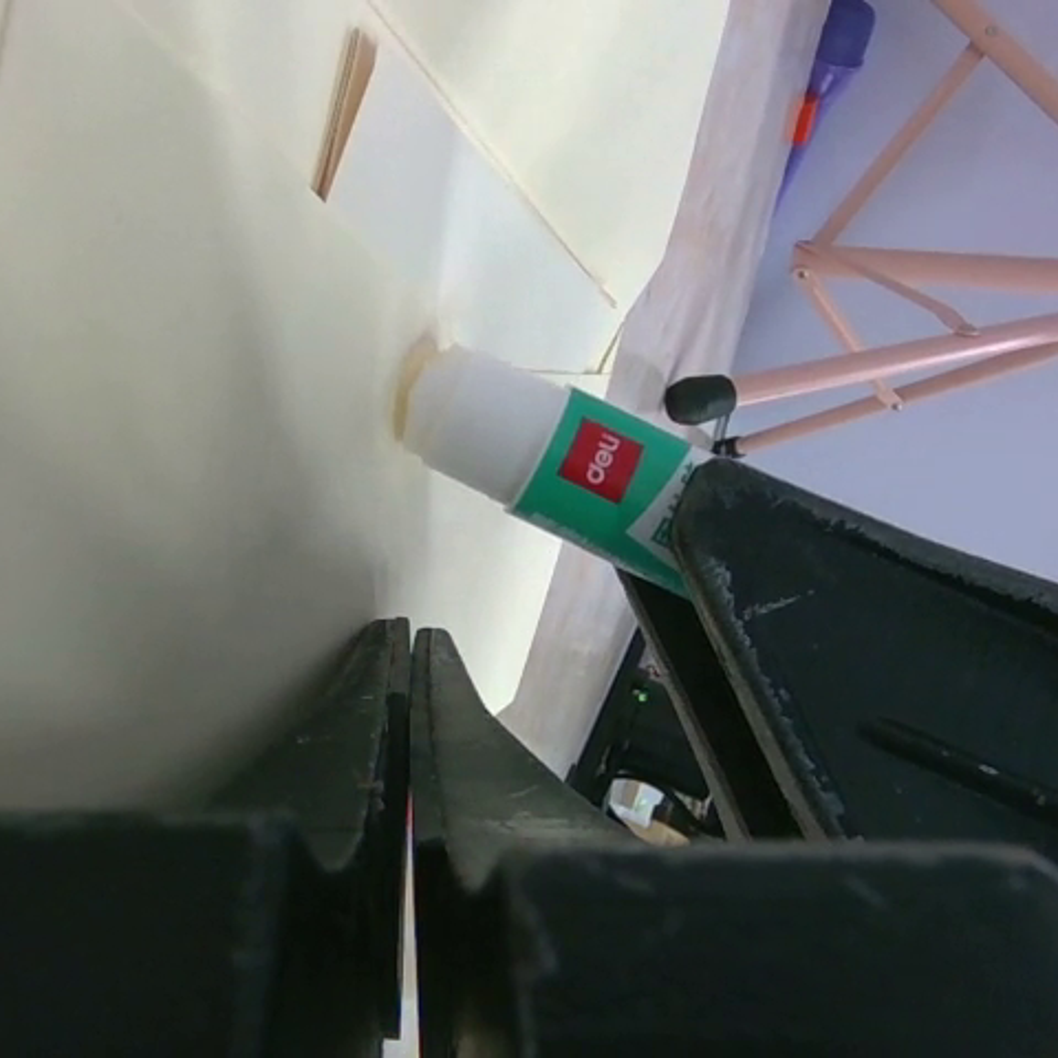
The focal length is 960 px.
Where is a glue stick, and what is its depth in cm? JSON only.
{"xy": [534, 441], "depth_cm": 12.5}
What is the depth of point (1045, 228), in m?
0.61
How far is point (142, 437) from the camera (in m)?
0.08
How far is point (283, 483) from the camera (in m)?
0.11
